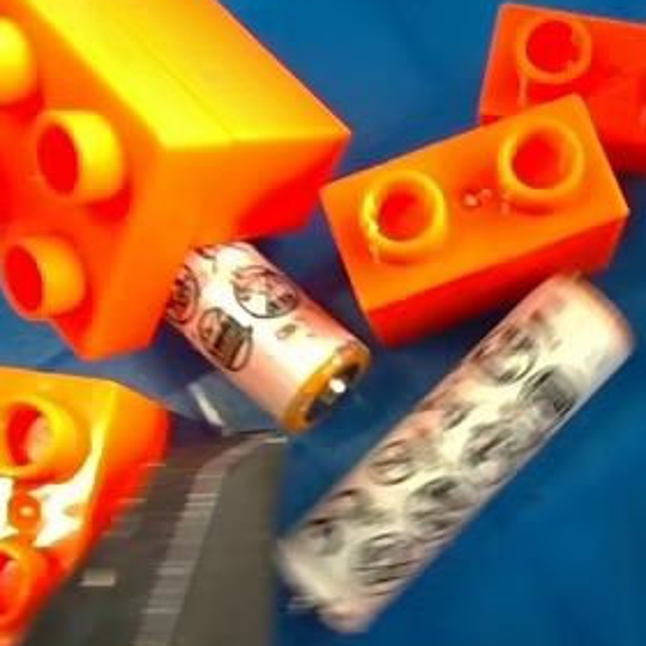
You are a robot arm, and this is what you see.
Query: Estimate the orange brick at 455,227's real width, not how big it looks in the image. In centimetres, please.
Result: 2.1 centimetres
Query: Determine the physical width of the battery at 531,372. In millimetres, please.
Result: 14 millimetres
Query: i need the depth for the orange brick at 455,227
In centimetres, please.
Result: 10.4 centimetres
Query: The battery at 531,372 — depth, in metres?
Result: 0.107 metres
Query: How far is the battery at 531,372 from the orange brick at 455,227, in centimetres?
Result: 1.9 centimetres
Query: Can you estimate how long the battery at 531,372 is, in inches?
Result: 2.0 inches
